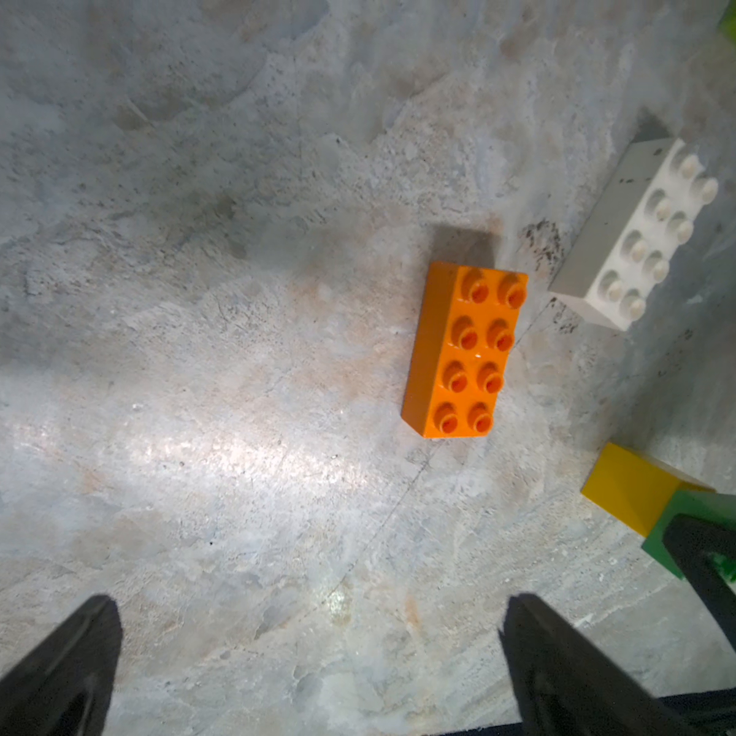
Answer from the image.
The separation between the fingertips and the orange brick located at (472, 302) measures 11 centimeters.
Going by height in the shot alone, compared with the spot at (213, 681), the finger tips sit higher.
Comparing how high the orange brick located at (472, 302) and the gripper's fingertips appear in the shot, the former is higher.
